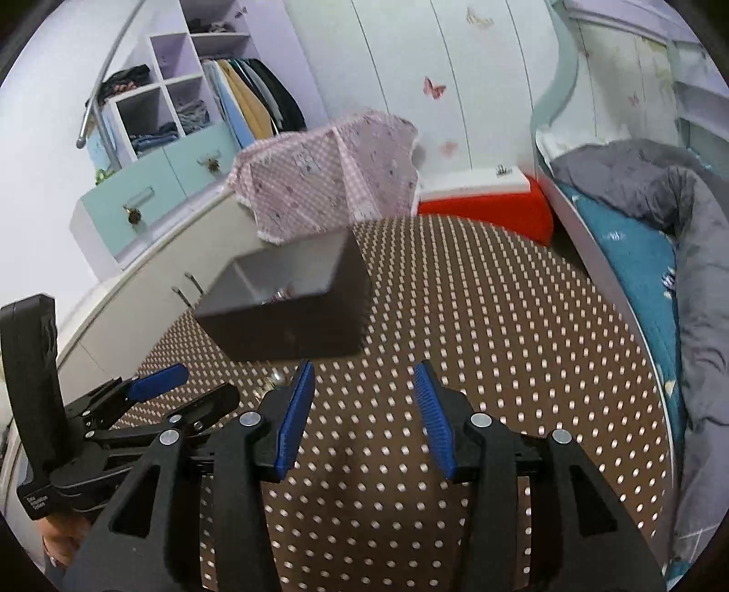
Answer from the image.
Which has more distance from the camera: the spot at pixel <444, 367> or the spot at pixel <202, 277>? spot at pixel <202, 277>
distance camera the spot at pixel <274, 114>
(in meters) Leave out the unit. 1.115
Tell me how far into the scene the box at <292, 305> sits, measured from the camera. (in meters) Leave out the unit. 0.190
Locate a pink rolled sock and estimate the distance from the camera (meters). Not in this picture.
